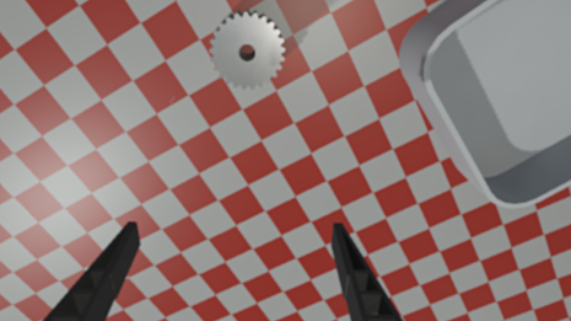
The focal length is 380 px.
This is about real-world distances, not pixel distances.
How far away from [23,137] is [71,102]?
39mm

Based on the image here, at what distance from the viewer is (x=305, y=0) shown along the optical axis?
0.663 feet

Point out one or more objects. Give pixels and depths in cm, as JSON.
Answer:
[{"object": "gear", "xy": [254, 36], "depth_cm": 18.6}, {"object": "tray", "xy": [542, 67], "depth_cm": 22.3}]

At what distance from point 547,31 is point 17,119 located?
11.83 inches

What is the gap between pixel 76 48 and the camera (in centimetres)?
20.3

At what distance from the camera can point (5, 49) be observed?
20.1 cm

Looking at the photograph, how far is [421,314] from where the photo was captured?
303 millimetres

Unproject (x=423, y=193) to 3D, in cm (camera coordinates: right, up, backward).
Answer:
(8.9, -2.2, -25.7)

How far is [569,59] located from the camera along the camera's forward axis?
223mm

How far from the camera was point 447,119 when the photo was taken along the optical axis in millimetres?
198

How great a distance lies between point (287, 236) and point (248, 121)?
3.44 inches

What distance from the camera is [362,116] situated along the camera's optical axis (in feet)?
0.76

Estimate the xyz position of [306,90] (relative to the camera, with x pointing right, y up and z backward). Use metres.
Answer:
(0.012, 0.040, -0.222)

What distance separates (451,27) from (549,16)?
7.4cm

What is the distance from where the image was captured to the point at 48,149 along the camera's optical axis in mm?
226
